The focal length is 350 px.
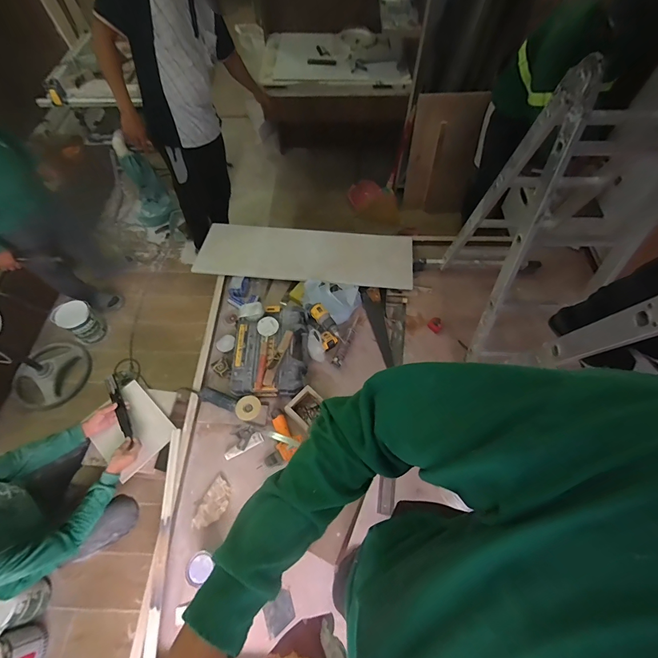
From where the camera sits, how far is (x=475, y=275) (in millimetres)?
1644

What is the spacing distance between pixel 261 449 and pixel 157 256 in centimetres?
167.0

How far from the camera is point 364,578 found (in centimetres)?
49.5

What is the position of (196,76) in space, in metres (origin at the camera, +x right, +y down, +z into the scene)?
(-0.569, -1.083, 1.494)

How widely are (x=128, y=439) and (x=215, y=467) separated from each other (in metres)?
0.368

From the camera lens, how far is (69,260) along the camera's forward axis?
2.058 m

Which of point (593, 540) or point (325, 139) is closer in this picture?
point (593, 540)

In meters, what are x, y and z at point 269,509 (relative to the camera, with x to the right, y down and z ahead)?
(-0.051, 0.155, 0.299)

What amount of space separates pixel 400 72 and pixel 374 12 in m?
0.342

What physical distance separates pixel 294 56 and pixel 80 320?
200.1 cm

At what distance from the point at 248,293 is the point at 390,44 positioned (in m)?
1.768

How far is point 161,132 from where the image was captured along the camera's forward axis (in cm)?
162.5

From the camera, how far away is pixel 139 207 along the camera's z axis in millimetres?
2453

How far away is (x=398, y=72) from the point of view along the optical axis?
6.813 feet

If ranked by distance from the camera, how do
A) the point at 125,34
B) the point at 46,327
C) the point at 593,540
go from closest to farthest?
1. the point at 593,540
2. the point at 125,34
3. the point at 46,327

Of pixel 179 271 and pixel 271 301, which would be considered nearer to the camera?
pixel 271 301

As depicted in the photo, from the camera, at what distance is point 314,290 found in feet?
5.443

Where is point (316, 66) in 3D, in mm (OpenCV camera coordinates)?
(-77, -1573, 2090)

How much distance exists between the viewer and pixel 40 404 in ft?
6.185

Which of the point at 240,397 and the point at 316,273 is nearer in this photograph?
the point at 240,397

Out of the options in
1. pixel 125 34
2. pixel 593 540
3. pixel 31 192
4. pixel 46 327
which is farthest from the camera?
pixel 46 327

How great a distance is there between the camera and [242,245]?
6.074 feet

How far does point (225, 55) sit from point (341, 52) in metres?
0.742
